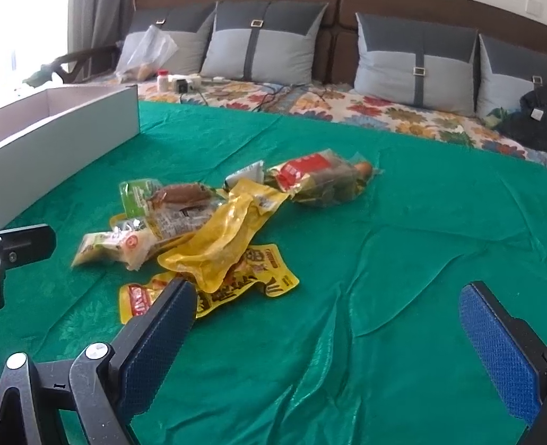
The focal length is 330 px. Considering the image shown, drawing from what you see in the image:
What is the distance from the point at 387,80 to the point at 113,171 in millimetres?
1180

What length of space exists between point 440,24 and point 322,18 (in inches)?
22.51

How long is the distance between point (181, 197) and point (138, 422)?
23.4 cm

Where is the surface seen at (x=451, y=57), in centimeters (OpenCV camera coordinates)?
(76.6, -72.2, 114.6)

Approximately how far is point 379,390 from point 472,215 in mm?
310

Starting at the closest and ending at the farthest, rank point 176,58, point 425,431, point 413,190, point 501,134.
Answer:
point 425,431 < point 413,190 < point 501,134 < point 176,58

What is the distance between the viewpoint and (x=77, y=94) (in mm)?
590

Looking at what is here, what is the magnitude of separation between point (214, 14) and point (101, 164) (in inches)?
53.16

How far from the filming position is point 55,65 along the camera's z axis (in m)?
1.340

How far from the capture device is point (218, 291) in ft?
0.877

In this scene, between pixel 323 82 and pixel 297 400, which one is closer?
pixel 297 400

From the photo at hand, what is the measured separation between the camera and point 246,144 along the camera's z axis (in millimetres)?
576

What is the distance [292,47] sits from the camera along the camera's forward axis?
1324mm

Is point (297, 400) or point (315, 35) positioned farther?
point (315, 35)

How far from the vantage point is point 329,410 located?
0.635 feet

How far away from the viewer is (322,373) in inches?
8.61

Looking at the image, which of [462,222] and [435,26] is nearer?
[462,222]

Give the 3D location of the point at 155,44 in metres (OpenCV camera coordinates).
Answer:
(-0.643, -0.881, 1.425)

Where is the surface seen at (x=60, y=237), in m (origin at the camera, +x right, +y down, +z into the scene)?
(-0.258, 0.025, 0.333)

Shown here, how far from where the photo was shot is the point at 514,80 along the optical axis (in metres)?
1.064

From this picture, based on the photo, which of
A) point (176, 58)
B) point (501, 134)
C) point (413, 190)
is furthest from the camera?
point (176, 58)

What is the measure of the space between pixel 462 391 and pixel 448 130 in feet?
3.338

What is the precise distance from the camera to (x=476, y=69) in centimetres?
117.4
